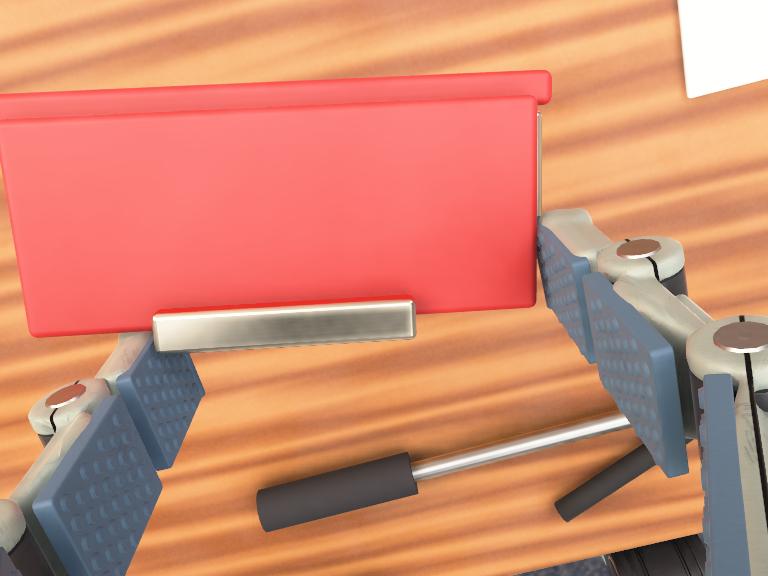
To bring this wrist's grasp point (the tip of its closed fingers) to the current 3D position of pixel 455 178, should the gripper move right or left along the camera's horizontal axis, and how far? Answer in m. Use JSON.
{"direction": "right", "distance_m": 0.022}

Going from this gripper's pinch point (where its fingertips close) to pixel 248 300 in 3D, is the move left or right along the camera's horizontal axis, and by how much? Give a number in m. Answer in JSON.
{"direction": "left", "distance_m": 0.026}

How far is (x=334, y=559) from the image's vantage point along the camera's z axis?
1.335 ft

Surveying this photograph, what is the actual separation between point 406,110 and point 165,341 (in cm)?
7.5

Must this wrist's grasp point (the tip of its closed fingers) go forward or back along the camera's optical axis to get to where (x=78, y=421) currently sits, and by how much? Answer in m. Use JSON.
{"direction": "back", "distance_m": 0.031}

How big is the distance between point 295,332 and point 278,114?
49 mm

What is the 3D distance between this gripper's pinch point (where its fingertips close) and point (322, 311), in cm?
1.1

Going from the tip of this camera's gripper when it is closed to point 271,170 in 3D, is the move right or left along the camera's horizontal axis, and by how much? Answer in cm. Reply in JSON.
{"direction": "left", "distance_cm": 2.0}

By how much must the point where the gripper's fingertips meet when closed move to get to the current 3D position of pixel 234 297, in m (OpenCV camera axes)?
(-0.030, -0.009, 0.000)

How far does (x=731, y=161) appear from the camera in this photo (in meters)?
0.33

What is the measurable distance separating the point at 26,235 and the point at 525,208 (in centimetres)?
11.3

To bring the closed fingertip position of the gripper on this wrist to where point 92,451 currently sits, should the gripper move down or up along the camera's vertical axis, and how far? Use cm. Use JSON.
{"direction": "down", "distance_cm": 1.8}

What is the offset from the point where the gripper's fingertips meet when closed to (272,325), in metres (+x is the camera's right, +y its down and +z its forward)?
(-0.020, -0.003, -0.004)

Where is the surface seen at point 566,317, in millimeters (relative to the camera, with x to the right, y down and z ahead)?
(41, 7, 163)

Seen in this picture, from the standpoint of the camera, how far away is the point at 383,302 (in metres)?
0.17

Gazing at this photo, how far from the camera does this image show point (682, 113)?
322 mm

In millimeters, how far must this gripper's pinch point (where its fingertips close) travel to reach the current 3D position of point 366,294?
10

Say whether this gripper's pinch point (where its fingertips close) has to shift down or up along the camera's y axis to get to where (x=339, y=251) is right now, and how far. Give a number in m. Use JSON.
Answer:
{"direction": "up", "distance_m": 0.020}

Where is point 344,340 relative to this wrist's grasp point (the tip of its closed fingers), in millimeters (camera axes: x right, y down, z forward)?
(-4, 1, -2)

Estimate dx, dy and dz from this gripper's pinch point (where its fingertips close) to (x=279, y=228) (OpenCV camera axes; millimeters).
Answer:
(-19, -25, -3)
